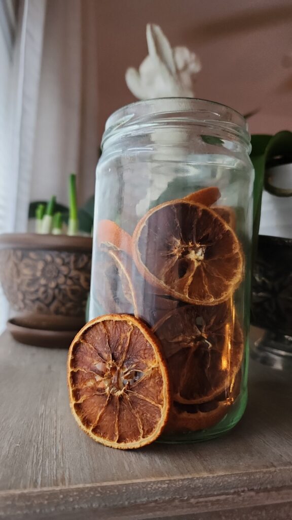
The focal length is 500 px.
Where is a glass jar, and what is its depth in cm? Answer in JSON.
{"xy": [180, 248], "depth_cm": 23.0}
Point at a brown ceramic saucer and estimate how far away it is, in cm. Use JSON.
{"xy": [39, 333], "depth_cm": 38.9}
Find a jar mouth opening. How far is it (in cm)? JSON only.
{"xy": [173, 115], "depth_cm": 24.6}
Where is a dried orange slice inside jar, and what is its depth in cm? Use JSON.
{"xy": [188, 253], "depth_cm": 23.1}
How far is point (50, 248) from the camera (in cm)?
37.4
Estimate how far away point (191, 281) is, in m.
0.229
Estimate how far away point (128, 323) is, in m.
0.227
